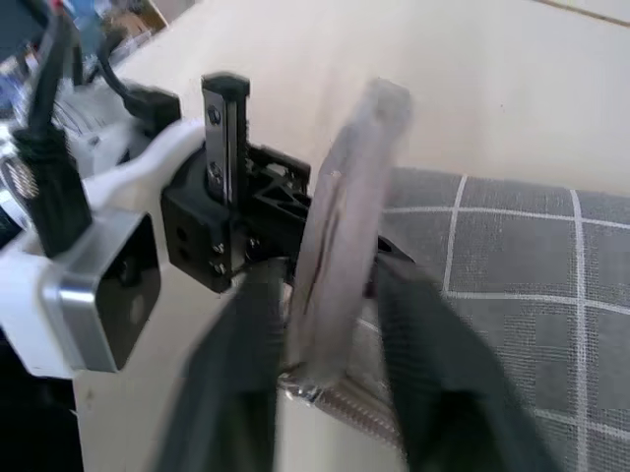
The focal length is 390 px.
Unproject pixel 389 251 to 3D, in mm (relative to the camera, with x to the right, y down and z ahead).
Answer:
(20, 4, 97)

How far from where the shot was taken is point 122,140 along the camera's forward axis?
0.166 metres

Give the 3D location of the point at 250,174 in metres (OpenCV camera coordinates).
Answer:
(-0.021, -0.022, 0.135)

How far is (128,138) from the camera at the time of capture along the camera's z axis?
0.167m

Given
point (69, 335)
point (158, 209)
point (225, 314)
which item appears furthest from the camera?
point (158, 209)

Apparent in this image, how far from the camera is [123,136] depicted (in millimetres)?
167

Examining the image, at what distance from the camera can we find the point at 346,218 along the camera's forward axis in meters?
0.092

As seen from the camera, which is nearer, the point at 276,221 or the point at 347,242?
the point at 347,242

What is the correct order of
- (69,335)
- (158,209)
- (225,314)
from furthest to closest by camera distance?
(158,209) > (69,335) > (225,314)

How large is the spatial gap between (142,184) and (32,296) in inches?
2.11

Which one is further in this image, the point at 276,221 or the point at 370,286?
the point at 276,221

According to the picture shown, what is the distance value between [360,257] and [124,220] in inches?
2.86

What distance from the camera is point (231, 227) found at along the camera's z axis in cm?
13.7

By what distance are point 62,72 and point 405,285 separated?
100 mm

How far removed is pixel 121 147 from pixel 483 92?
21.1 centimetres

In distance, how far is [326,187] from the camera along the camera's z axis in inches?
3.90

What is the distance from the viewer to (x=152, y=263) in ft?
0.425

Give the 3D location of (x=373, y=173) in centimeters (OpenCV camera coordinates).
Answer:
(1.6, -1.5, 9.4)

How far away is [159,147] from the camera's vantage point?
147 millimetres

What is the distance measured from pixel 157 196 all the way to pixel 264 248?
4.4 centimetres

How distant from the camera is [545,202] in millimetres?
178

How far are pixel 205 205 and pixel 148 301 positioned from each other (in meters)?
0.038
